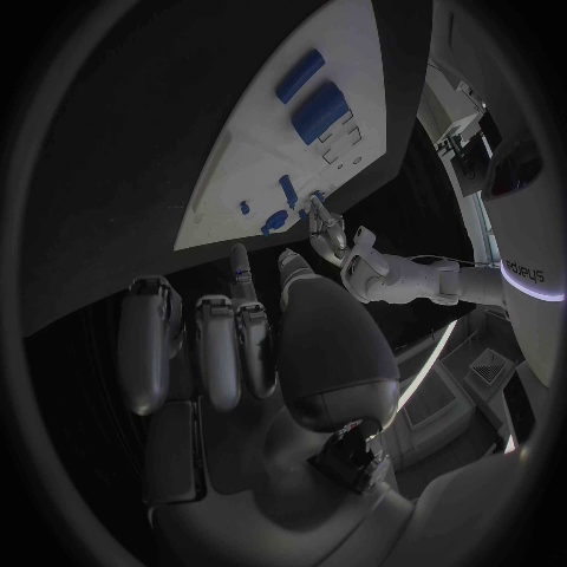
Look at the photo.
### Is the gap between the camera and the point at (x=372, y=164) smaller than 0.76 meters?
Yes

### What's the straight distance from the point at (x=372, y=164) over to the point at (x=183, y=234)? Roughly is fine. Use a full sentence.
The estimated distance from the point at (x=183, y=234) to the point at (x=372, y=164) is 0.50 meters.

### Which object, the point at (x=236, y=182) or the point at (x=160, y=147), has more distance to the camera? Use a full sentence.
From the camera's viewpoint, the farther of the point at (x=236, y=182) and the point at (x=160, y=147) is the point at (x=236, y=182).

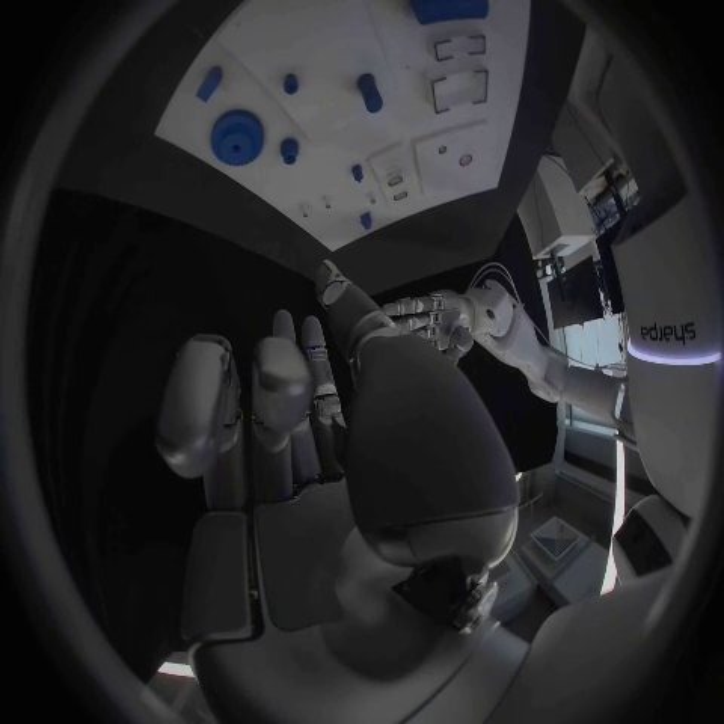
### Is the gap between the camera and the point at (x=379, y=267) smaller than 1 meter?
Yes

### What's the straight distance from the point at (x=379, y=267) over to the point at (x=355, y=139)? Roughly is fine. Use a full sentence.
The estimated distance from the point at (x=355, y=139) to the point at (x=379, y=267) is 0.39 meters.

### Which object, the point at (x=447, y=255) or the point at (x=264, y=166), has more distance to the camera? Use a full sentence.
From the camera's viewpoint, the farther of the point at (x=447, y=255) and the point at (x=264, y=166) is the point at (x=447, y=255).

